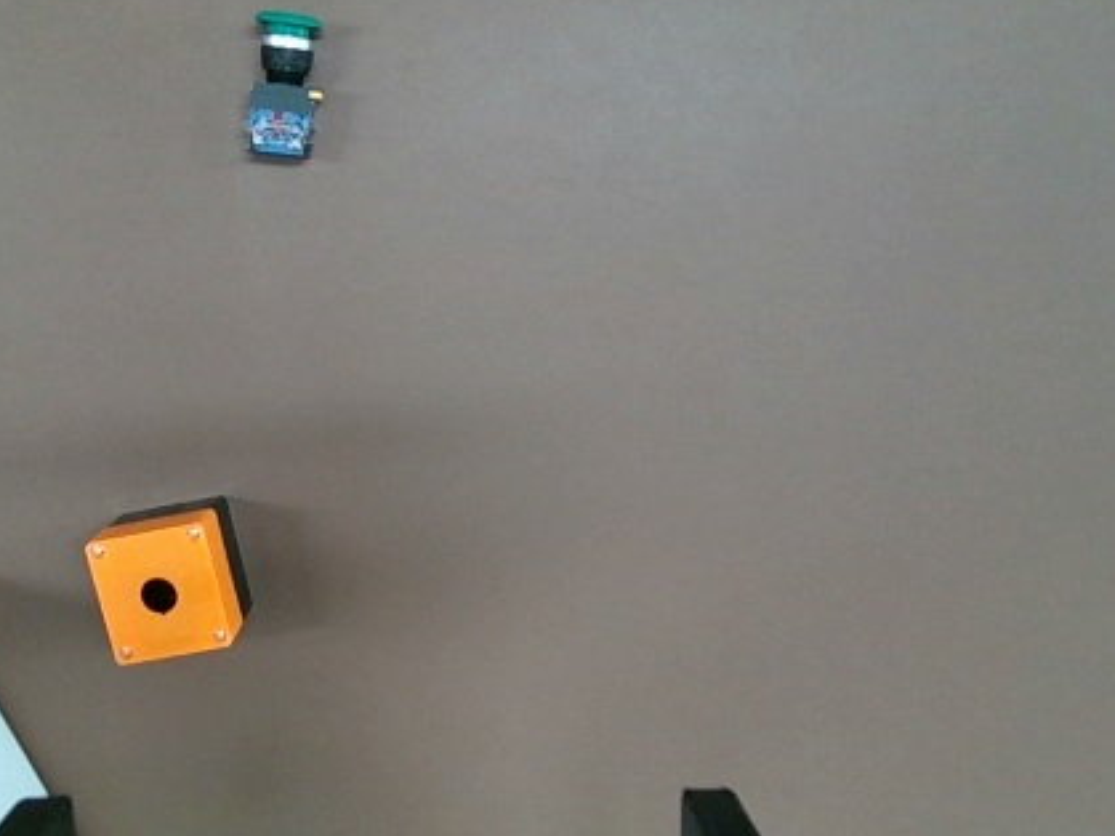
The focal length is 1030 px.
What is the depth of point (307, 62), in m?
0.588
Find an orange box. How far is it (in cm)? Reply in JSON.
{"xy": [166, 571], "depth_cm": 60.6}
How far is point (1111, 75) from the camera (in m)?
0.597
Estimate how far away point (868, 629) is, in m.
0.670
